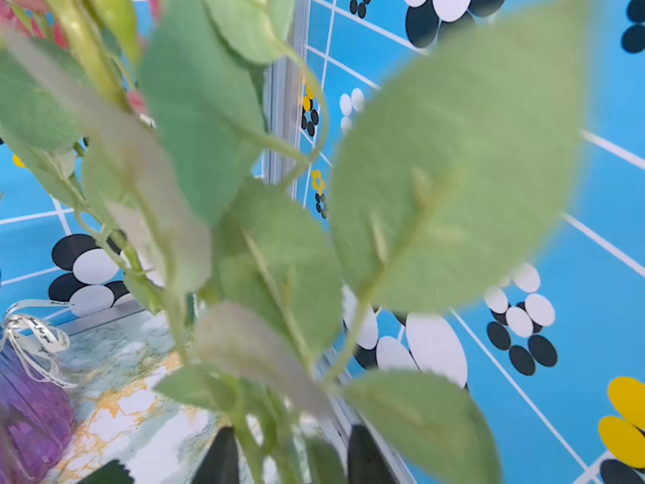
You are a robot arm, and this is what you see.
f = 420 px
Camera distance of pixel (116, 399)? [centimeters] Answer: Roughly 46.5 centimeters
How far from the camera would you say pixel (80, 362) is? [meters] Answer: Roughly 0.489 meters
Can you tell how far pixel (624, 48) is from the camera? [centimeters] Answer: Roughly 21.8 centimeters
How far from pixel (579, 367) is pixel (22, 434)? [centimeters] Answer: Roughly 44.6 centimeters
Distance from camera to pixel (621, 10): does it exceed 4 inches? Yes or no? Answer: Yes
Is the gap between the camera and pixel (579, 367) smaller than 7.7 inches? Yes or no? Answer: No
